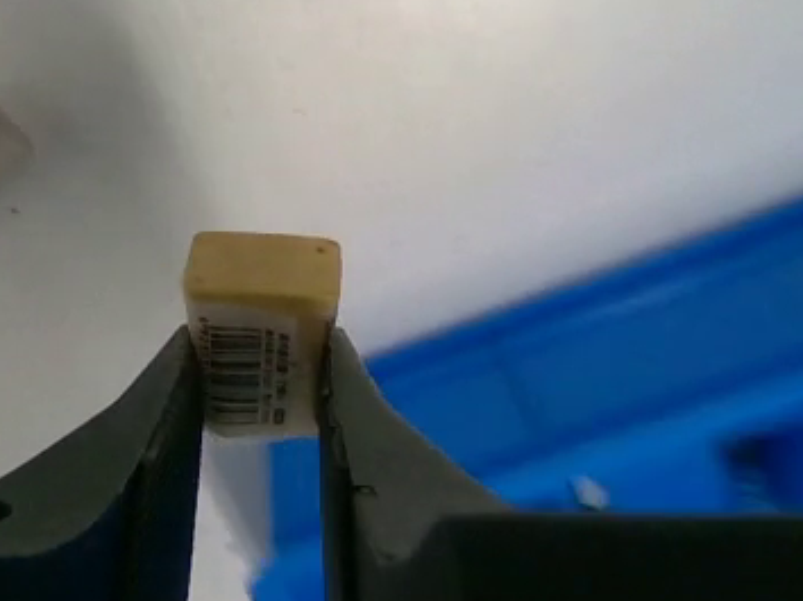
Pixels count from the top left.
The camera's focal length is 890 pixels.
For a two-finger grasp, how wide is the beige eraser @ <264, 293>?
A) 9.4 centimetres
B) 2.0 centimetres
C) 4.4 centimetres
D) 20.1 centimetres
B
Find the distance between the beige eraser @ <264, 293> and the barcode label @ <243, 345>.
1.1 centimetres
